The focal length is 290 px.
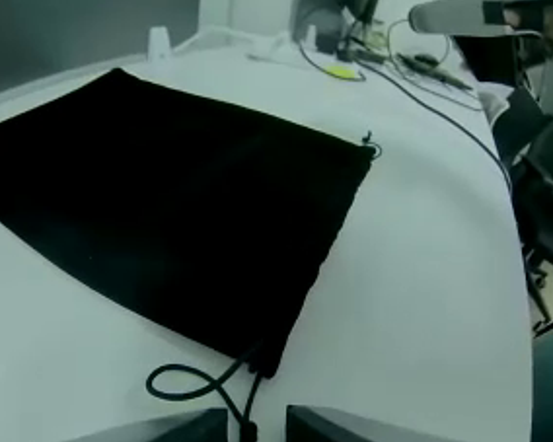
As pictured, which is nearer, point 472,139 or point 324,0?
point 472,139

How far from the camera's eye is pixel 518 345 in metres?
0.147

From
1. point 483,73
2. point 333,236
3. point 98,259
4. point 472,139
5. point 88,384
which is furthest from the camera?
point 472,139

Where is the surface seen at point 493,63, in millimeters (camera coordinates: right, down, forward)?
(194, -146, 222)

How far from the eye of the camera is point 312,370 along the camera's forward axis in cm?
11.8

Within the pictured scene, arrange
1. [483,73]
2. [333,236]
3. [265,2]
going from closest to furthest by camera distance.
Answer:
[333,236], [483,73], [265,2]

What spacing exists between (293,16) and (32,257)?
0.969m

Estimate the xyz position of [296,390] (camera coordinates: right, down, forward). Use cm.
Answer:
(0.9, 7.0, 11.0)

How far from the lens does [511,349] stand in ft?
0.472

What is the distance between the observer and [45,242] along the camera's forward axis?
0.141 metres

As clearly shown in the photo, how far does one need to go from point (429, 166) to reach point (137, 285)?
312 millimetres

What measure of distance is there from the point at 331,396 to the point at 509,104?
1492 mm

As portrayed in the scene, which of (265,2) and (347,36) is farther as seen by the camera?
(347,36)

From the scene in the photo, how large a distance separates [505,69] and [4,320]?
0.395 metres

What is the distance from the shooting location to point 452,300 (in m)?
0.166

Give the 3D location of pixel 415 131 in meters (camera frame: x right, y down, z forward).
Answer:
(0.198, -0.131, 0.400)

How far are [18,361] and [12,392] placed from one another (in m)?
0.014

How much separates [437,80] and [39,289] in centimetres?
114.8

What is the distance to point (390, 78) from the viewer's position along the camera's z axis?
0.688 m

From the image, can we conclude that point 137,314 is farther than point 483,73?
No

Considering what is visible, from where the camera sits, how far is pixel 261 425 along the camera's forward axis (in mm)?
97

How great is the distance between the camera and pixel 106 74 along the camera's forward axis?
0.326 meters

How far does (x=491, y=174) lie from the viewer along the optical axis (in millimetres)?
347
